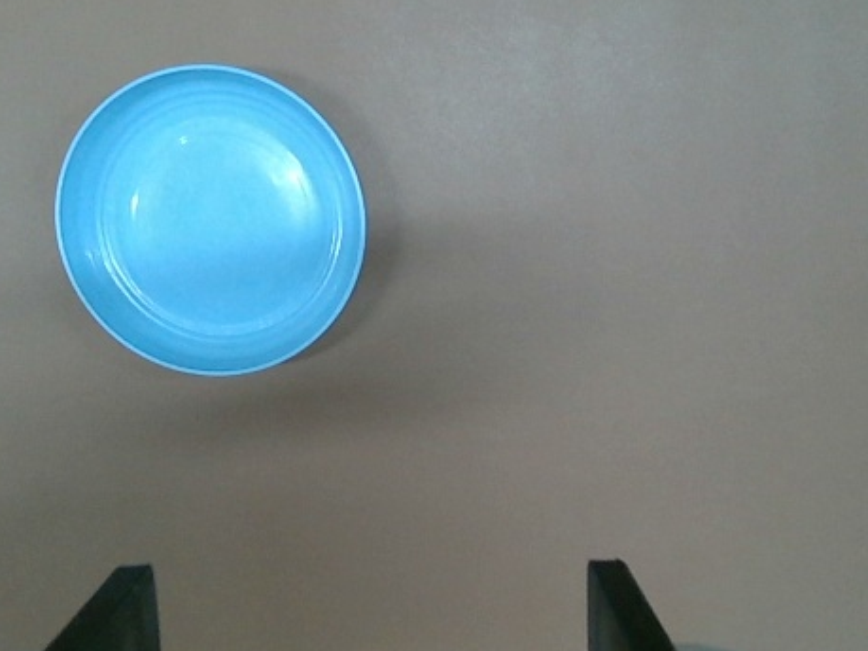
> Edge to edge, how wide is the blue plate near (214, 222), in centimetres?
19.6
> What's the camera depth reading for the blue plate near (214, 222), in centimetres?
48.3
